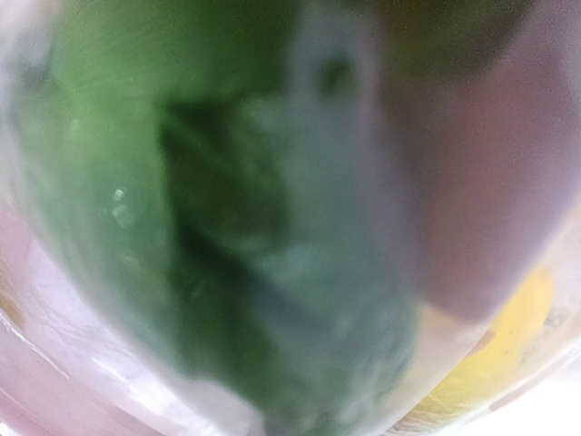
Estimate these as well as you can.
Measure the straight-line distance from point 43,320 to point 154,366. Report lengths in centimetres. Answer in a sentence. From point 43,320 to point 154,366 it is 9.8 cm.
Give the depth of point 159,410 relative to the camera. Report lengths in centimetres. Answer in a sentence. The distance from the camera to point 159,410 is 14.0 cm.
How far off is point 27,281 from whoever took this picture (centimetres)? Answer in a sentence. From where the picture was taken, point 27,281 is about 17.4 cm away.
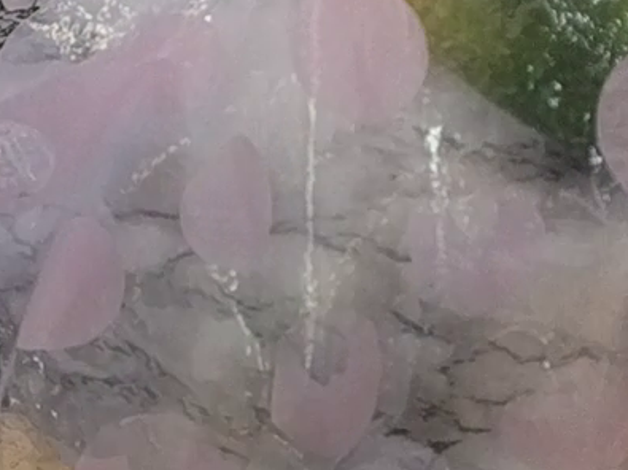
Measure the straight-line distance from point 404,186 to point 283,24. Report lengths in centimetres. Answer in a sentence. From point 404,186 to point 283,24 it is 5.3 cm.
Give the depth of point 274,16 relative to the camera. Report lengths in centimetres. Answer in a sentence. The distance from the camera to point 274,16 is 13.6 cm.
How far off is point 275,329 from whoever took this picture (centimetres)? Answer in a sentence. From where the picture was taken, point 275,329 is about 12.6 cm away.
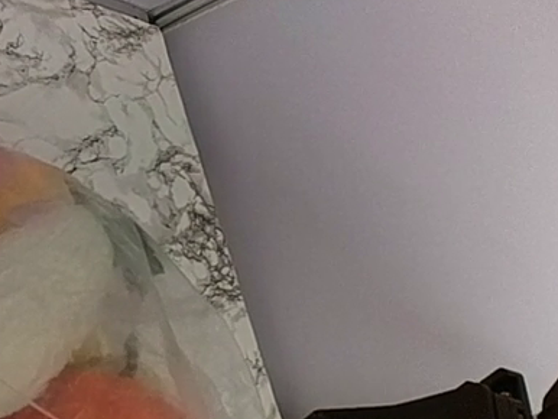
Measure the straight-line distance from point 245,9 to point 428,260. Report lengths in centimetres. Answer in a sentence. From point 245,9 to point 428,260 it is 45.3 cm.
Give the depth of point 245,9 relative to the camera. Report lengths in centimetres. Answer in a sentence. The distance from the camera to point 245,9 is 70.2 cm.
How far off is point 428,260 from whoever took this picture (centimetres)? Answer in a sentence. From where the picture was taken, point 428,260 is about 64.5 cm away.
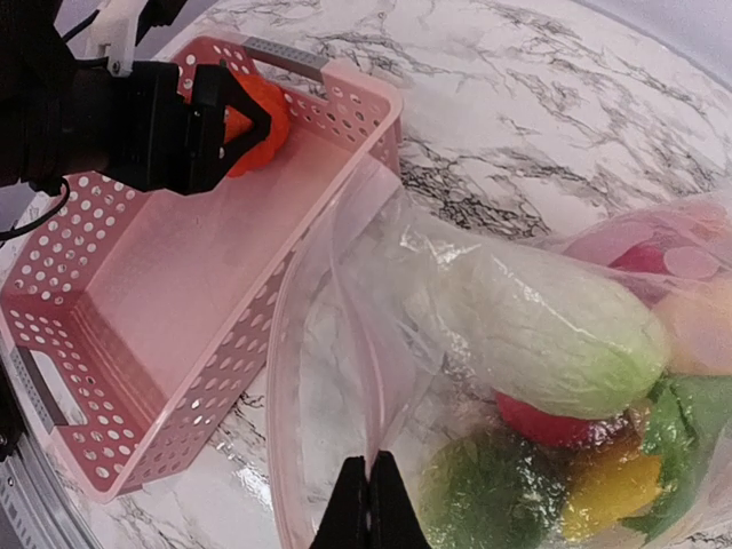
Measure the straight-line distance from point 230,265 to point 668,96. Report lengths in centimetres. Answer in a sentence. From point 230,265 to point 668,96 it is 41.2 cm.
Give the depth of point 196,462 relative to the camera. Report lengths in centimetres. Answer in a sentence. The distance from the camera to point 196,462 is 24.2 cm.
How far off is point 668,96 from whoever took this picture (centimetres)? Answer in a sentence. From where the picture was taken, point 668,96 is about 25.9 cm away.
